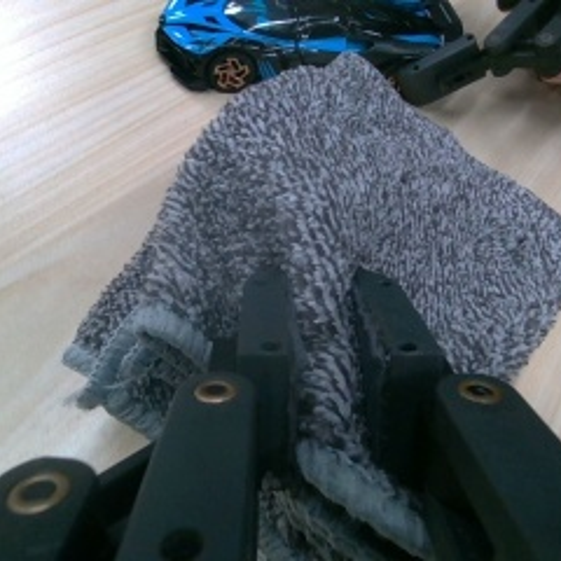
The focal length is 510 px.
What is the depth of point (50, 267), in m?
0.182
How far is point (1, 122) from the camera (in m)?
0.213
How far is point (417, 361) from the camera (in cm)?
7.4
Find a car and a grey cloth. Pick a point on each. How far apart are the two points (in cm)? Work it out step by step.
Car: at (230, 40), depth ≈ 23.1 cm
Grey cloth: at (328, 185), depth ≈ 11.8 cm
Gap across the image ≈ 9.3 cm
Depth gap = 23.1 − 11.8 = 11.3 cm
Distance = √(gap across the image² + depth gap²) = √(9.3² + 11.3²) = 14.6 cm
